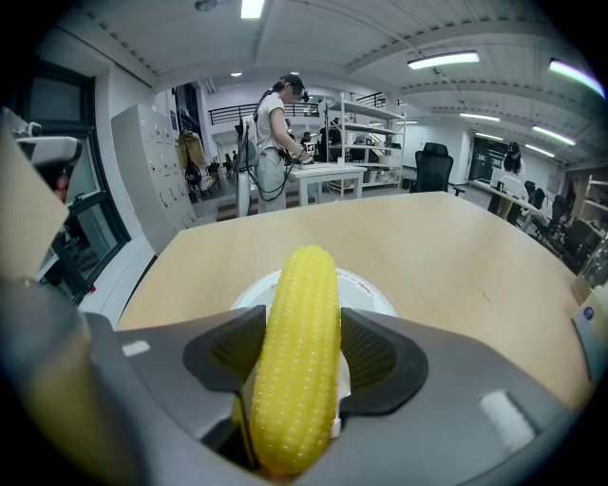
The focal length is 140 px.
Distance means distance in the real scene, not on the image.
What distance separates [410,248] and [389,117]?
413.8cm

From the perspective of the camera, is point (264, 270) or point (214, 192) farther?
point (214, 192)

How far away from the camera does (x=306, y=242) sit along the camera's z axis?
23.9 cm

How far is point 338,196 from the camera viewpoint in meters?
2.924

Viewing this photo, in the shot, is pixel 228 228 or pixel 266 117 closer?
pixel 228 228

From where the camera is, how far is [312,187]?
299.8cm

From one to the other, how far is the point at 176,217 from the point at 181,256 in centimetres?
192.4

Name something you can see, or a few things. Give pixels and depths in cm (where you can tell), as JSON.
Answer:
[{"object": "corn cob", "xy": [296, 356], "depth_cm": 7.7}, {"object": "plate", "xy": [370, 286]}]

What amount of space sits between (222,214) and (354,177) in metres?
2.198

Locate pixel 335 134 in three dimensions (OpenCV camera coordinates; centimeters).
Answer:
(78.5, -262.1, 315.3)

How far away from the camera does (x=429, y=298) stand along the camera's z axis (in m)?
0.125

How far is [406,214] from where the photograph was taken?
0.302m

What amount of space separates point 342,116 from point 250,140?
2144 mm

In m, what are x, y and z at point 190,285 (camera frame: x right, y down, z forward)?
(-0.165, 0.070, 0.168)

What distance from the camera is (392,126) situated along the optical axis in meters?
2.754

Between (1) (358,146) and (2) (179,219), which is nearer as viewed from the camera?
(2) (179,219)

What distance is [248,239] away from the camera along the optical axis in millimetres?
259

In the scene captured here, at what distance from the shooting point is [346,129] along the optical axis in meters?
2.644
